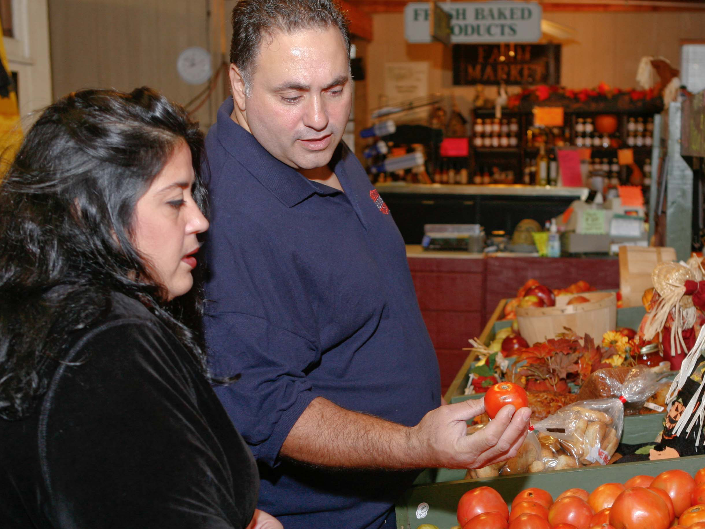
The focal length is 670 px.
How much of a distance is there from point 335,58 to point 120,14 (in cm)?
413

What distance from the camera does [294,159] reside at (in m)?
1.42

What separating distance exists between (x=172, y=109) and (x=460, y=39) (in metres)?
5.26

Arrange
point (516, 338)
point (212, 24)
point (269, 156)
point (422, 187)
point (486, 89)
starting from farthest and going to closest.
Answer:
point (486, 89) > point (422, 187) > point (212, 24) > point (516, 338) > point (269, 156)

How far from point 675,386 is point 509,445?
0.89 metres

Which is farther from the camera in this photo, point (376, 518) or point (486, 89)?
point (486, 89)

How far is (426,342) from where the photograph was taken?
164cm

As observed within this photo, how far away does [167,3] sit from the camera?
537 cm

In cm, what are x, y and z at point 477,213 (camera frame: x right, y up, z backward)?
(127, 52, -684)

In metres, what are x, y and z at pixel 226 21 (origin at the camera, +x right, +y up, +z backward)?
(-1.06, 2.05, -5.67)

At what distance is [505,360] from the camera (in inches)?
97.2

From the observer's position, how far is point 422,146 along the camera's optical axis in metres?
8.01

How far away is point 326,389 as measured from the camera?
1.42 meters

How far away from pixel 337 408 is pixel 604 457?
774 millimetres

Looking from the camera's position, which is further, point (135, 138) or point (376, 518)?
point (376, 518)

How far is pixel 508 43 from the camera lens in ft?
30.8

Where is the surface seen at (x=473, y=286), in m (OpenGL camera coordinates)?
(0.83, -0.15, -4.64)

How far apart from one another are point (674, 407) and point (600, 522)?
607mm

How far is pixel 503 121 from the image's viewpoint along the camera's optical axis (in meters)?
8.76

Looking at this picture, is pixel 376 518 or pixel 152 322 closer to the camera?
pixel 152 322

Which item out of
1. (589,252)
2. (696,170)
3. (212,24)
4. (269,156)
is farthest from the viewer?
(212,24)

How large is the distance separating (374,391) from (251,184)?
20.3 inches

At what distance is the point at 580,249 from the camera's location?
4.60 meters
